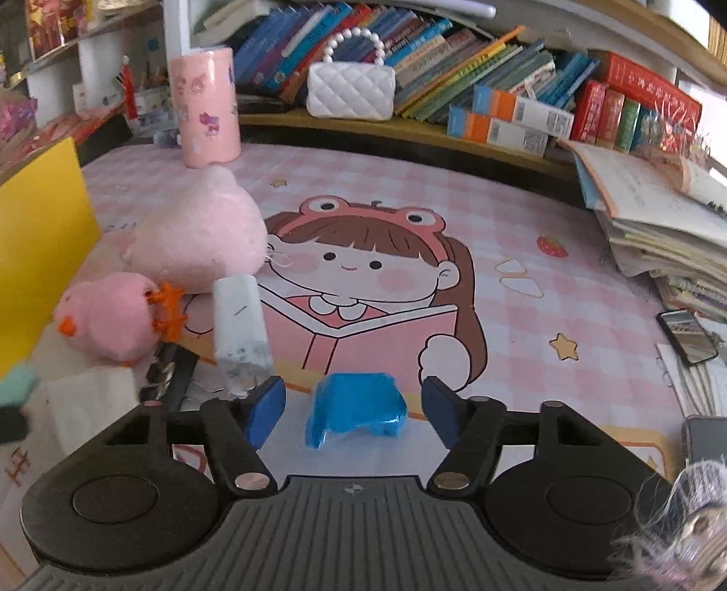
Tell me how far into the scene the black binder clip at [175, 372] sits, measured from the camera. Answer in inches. 6.3 in
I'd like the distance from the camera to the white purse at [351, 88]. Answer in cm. 40.2 cm
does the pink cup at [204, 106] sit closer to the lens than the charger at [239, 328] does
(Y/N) N
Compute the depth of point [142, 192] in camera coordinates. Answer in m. 0.354 m
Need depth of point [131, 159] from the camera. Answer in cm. 45.7 cm
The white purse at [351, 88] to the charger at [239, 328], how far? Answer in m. 0.398 m
